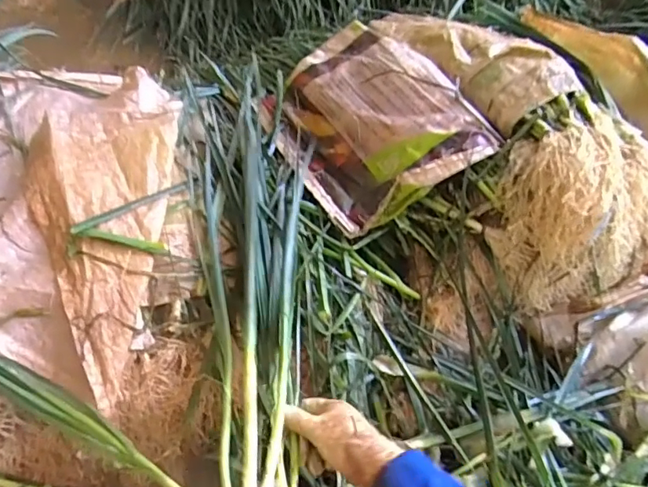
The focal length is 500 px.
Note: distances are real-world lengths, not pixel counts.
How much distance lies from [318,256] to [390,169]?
17.1 cm

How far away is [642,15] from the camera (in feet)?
4.336

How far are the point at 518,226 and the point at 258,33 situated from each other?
96.1 cm

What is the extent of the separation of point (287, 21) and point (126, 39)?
0.458 meters

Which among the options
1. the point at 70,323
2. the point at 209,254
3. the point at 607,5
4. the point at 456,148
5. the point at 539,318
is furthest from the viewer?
the point at 607,5

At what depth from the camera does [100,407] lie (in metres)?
0.533

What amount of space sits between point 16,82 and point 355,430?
0.824m

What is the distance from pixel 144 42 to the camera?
1386 millimetres

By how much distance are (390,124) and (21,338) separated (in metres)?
0.569

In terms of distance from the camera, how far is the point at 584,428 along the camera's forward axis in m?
0.693

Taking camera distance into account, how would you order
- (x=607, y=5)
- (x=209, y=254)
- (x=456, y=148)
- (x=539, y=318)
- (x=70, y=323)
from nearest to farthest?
1. (x=70, y=323)
2. (x=209, y=254)
3. (x=456, y=148)
4. (x=539, y=318)
5. (x=607, y=5)

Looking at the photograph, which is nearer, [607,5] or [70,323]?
[70,323]

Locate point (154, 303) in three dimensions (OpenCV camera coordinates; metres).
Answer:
(-0.214, 0.076, 0.630)

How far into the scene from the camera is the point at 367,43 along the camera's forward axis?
0.905 m

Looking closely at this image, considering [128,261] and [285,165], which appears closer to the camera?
[128,261]

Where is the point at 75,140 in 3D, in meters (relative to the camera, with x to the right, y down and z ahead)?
(-0.347, -0.143, 0.699)

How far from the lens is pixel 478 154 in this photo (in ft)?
2.363

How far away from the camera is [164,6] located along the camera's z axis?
1.381 m

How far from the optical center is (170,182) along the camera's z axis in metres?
0.732

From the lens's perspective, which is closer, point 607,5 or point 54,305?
point 54,305

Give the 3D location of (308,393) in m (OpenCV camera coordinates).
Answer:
(-0.020, 0.195, 0.650)

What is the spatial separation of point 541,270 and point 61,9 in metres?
1.569

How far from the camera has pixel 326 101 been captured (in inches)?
33.85
